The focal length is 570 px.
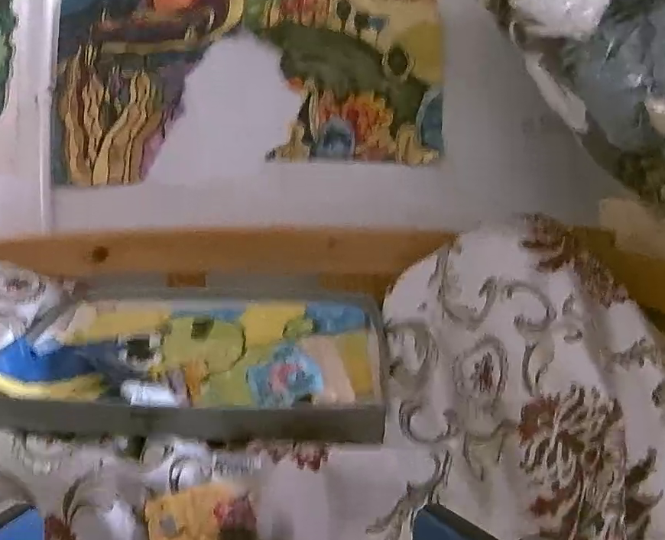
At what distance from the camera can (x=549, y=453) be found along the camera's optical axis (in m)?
0.364

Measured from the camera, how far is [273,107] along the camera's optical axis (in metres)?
0.748

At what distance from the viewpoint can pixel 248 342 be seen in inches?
23.45

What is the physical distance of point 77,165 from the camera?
0.721 meters

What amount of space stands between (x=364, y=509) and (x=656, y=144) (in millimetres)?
424

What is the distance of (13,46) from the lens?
68.8cm

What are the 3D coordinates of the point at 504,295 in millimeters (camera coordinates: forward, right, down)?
(512, 159, 19)

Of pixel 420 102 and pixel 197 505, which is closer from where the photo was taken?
pixel 197 505

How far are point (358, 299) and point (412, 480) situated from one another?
294 mm

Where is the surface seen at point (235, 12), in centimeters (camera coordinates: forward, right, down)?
(72.6, -11.6, -35.9)

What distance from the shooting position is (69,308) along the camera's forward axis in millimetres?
629

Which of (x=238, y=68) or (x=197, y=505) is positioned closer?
(x=197, y=505)

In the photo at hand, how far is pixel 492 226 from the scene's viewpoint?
0.621 m

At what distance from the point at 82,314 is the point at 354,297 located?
1.052 ft

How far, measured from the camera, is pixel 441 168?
782mm

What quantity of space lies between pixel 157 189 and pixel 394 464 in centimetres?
51.2

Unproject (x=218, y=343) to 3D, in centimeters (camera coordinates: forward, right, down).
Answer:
(59.4, -12.1, 7.7)

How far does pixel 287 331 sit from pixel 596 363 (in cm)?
33.5

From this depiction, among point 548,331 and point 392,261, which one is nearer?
point 548,331

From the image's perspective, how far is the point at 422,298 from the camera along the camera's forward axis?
588 millimetres

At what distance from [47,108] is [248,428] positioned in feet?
1.842

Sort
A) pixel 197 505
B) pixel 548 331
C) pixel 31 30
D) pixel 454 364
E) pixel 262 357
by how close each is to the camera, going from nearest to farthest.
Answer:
pixel 197 505, pixel 548 331, pixel 454 364, pixel 262 357, pixel 31 30

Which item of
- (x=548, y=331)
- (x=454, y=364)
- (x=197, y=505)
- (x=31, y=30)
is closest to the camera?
(x=197, y=505)
